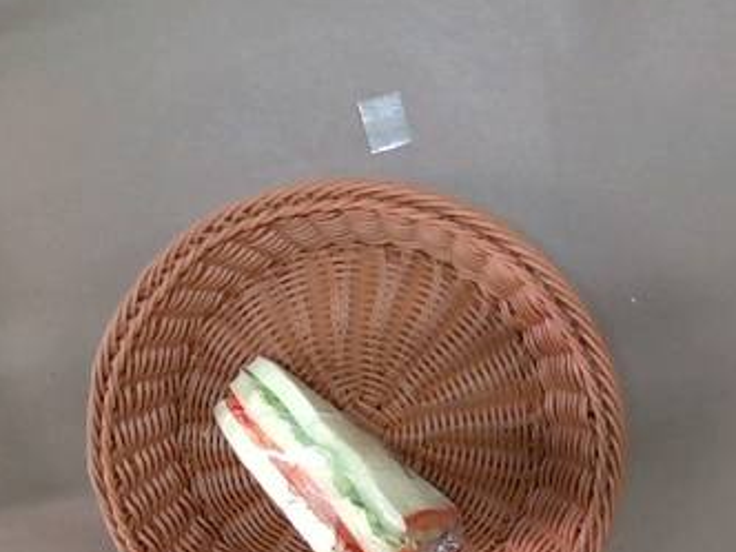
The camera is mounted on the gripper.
Weighing the wrapped sandwich located at (335,482) against the spot at pixel (298,34) for camera distance, the nearer is the wrapped sandwich located at (335,482).
The depth at the reddish-brown wicker basket located at (533,315) is 47.0 centimetres.
Judging by eye, the spot at pixel (333,193) is 45.2 centimetres from the camera.
The spot at pixel (630,300) lies at roughly 50.0 centimetres from the camera.
The z-distance from the camera to the spot at pixel (446,244) is 47.1 centimetres.
The distance of the wrapped sandwich located at (335,482) from the reddish-brown wicker basket located at (533,315) is about 14.1 centimetres.
